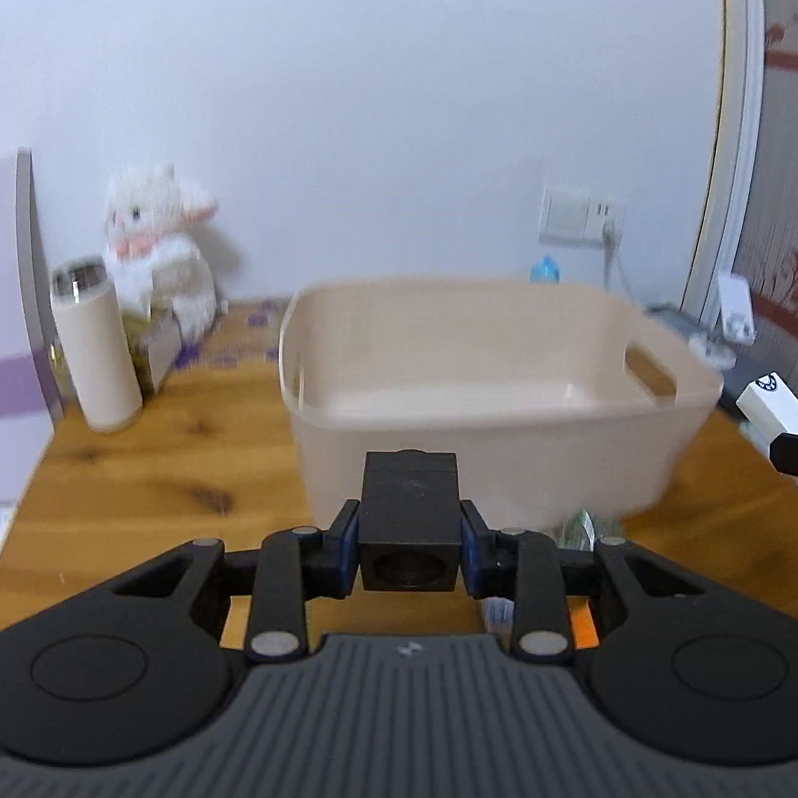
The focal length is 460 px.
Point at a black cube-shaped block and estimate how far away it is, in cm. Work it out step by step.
Position in the image: (410, 499)
Opposite edges: (358, 520), (460, 520)
Apparent size = 460 − 358 = 102 px
Real size ≈ 3.0 cm
Distance from the camera = focal length × real size ÷ apparent size = 460 × 3.0 ÷ 102 = 13.5 cm
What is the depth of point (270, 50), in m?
0.450
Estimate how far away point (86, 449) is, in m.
0.354
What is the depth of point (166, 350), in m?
0.459
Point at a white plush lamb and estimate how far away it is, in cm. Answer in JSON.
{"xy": [155, 264], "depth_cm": 44.9}
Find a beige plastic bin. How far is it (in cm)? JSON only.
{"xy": [469, 378], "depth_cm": 44.4}
